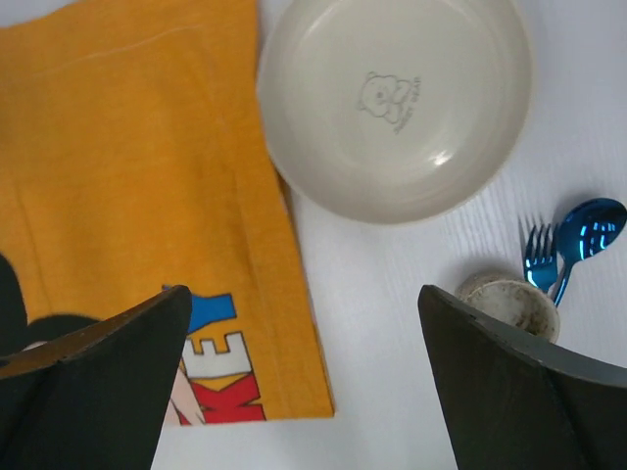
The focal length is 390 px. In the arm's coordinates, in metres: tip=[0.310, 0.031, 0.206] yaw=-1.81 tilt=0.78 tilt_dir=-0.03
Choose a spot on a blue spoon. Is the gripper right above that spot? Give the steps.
Blue spoon: at (593, 228)
Going straight down, the gripper lands at: (349, 238)
Error right in the image ≈ 0.183 m
Error up in the image ≈ 0.015 m
Image right, in the arm's axes = (cos(yaw), sin(yaw)) = (cos(-1.81), sin(-1.81)) = (-0.237, -0.972)
Image up, in the arm's axes = (-sin(yaw), cos(yaw)) = (0.972, -0.237)
Move = error right × image right + error up × image up = 0.183 × (-0.237, -0.972) + 0.015 × (0.972, -0.237) = (-0.029, -0.181) m
Goal = tip + move = (0.310, 0.031) + (-0.029, -0.181) = (0.281, -0.150) m
Length of the move = √((-0.029)² + (-0.181)²) = 0.183 m
Lined up (within 0.02 m)? 0.183 ≥ 0.02, so no
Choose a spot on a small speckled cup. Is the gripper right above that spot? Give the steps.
Small speckled cup: at (509, 305)
Going straight down, the gripper lands at: (349, 238)
Error right in the image ≈ 0.134 m
Error up in the image ≈ -0.053 m
Image right, in the arm's axes = (cos(yaw), sin(yaw)) = (cos(-1.81), sin(-1.81)) = (-0.237, -0.972)
Image up, in the arm's axes = (-sin(yaw), cos(yaw)) = (0.972, -0.237)
Move = error right × image right + error up × image up = 0.134 × (-0.237, -0.972) + (-0.053) × (0.972, -0.237) = (-0.083, -0.118) m
Goal = tip + move = (0.310, 0.031) + (-0.083, -0.118) = (0.227, -0.087) m
Length of the move = √((-0.083)² + (-0.118)²) = 0.144 m
Lined up (within 0.02 m)? 0.144 ≥ 0.02, so no
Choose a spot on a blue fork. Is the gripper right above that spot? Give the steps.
Blue fork: at (537, 259)
Going straight down, the gripper lands at: (349, 238)
Error right in the image ≈ 0.151 m
Error up in the image ≈ -0.013 m
Image right, in the arm's axes = (cos(yaw), sin(yaw)) = (cos(-1.81), sin(-1.81)) = (-0.237, -0.972)
Image up, in the arm's axes = (-sin(yaw), cos(yaw)) = (0.972, -0.237)
Move = error right × image right + error up × image up = 0.151 × (-0.237, -0.972) + (-0.013) × (0.972, -0.237) = (-0.048, -0.144) m
Goal = tip + move = (0.310, 0.031) + (-0.048, -0.144) = (0.262, -0.113) m
Length of the move = √((-0.048)² + (-0.144)²) = 0.152 m
Lined up (within 0.02 m)? 0.152 ≥ 0.02, so no
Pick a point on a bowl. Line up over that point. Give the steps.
Bowl: at (392, 98)
Going straight down, the gripper lands at: (349, 238)
Error right in the image ≈ 0.033 m
Error up in the image ≈ 0.114 m
Image right, in the arm's axes = (cos(yaw), sin(yaw)) = (cos(-1.81), sin(-1.81)) = (-0.237, -0.972)
Image up, in the arm's axes = (-sin(yaw), cos(yaw)) = (0.972, -0.237)
Move = error right × image right + error up × image up = 0.033 × (-0.237, -0.972) + 0.114 × (0.972, -0.237) = (0.103, -0.059) m
Goal = tip + move = (0.310, 0.031) + (0.103, -0.059) = (0.413, -0.028) m
Length of the move = √(0.103² + (-0.059)²) = 0.119 m
Lined up already (within 0.02 m)? 0.119 ≥ 0.02, so no
